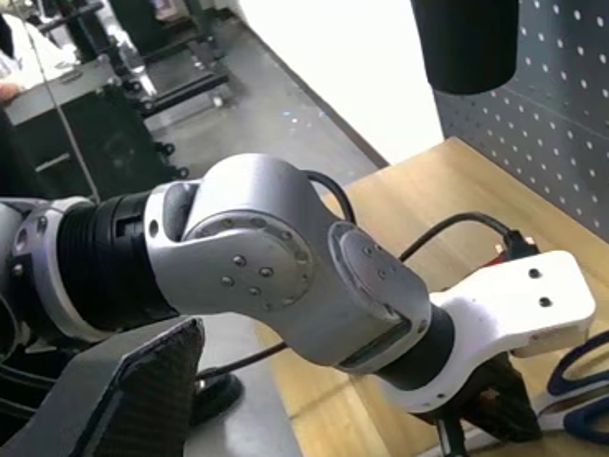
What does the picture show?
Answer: A silver and white robot arm reaches over a wooden table beside a grey pegboard, with blue-handled scissors at the right edge and a workshop-like floor behind.
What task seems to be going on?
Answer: possibly handling scissors with a robot arm
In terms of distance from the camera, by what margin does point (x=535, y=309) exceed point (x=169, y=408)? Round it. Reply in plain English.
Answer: It's 0.24 meters farther away.
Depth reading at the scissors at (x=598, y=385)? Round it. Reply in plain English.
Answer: Maybe 0.40 meters.
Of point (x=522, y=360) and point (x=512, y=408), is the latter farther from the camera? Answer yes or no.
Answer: No.
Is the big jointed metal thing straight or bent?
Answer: bent
